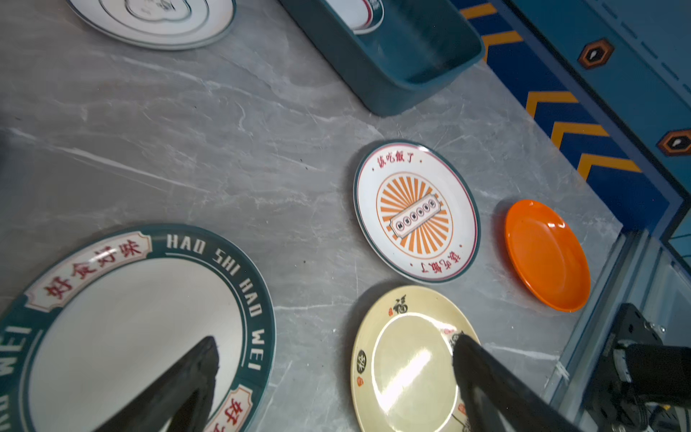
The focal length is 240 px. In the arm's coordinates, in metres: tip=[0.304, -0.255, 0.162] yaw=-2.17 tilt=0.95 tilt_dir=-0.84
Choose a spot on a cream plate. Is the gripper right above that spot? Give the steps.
Cream plate: pixel (407, 359)
Going straight down, the gripper lands at: (288, 341)
Offset right in the image ≈ 0.123 m
Offset up in the image ≈ -0.017 m
Image right, in the arm's axes = (cos(yaw), sin(yaw)) = (cos(-2.17), sin(-2.17)) = (-0.564, -0.826)
Image up, in the arm's axes = (-sin(yaw), cos(yaw)) = (0.826, -0.564)
Move = offset right · image right + offset up · image up = 0.123 · (-0.564, -0.826) + (-0.017) · (0.826, -0.564) = (-0.083, -0.092) m
Goal = tip + move = (0.304, -0.255) + (-0.083, -0.092) = (0.221, -0.347) m
Distance to move = √((-0.083)² + (-0.092)²) = 0.124 m
Lined up (within 0.02 m)? 0.124 ≥ 0.02, so no
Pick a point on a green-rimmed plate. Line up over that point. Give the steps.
Green-rimmed plate: pixel (131, 318)
Going straight down, the gripper lands at: (288, 341)
Offset right in the image ≈ -0.124 m
Offset up in the image ≈ 0.017 m
Image right, in the arm's axes = (cos(yaw), sin(yaw)) = (cos(-2.17), sin(-2.17)) = (-0.564, -0.826)
Image up, in the arm's axes = (-sin(yaw), cos(yaw)) = (0.826, -0.564)
Move = offset right · image right + offset up · image up = -0.124 · (-0.564, -0.826) + 0.017 · (0.826, -0.564) = (0.084, 0.093) m
Goal = tip + move = (0.304, -0.255) + (0.084, 0.093) = (0.388, -0.162) m
Distance to move = √(0.084² + 0.093²) = 0.125 m
Lined up before the move (within 0.02 m)? 0.125 ≥ 0.02, so no
